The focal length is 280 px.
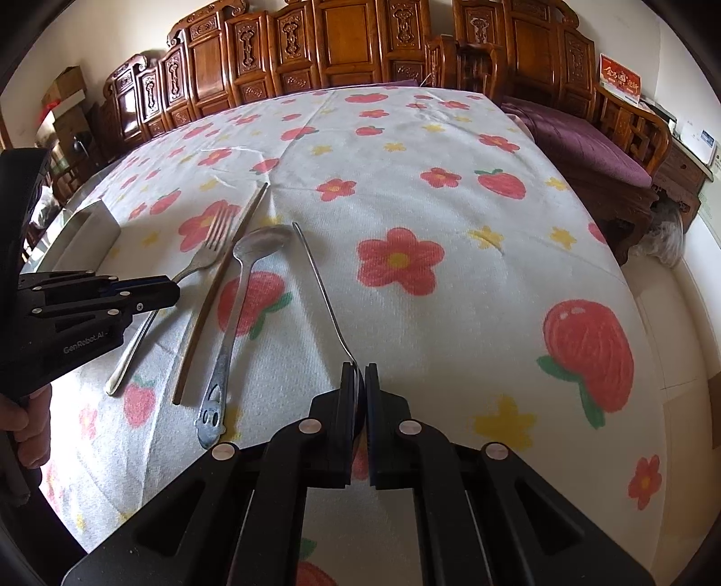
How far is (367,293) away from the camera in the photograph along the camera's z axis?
0.160 meters

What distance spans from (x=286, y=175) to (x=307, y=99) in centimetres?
34.2

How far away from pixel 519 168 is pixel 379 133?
0.559ft

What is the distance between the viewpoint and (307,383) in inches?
5.25

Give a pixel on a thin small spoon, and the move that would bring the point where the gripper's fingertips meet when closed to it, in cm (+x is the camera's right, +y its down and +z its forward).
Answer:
(322, 288), offset (-2.3, -4.6, 3.6)

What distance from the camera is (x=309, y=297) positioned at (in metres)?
0.163

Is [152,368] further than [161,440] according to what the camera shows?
Yes

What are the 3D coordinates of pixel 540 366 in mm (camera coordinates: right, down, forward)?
(98, 34, 124)

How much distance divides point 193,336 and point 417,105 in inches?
17.71

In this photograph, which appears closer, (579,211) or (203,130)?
(579,211)

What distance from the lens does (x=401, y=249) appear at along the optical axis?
178mm

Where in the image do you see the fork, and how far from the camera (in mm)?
[211, 248], 200 mm

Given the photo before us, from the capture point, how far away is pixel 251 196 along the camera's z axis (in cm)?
23.7

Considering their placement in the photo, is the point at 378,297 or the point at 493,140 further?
the point at 493,140

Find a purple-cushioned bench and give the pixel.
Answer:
(586, 144)

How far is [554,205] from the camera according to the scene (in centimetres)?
19.7

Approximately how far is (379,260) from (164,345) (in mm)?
156

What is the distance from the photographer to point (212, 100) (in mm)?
969

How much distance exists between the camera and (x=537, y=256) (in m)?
0.165

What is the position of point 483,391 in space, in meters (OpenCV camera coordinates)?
(0.061, 0.042, 0.122)
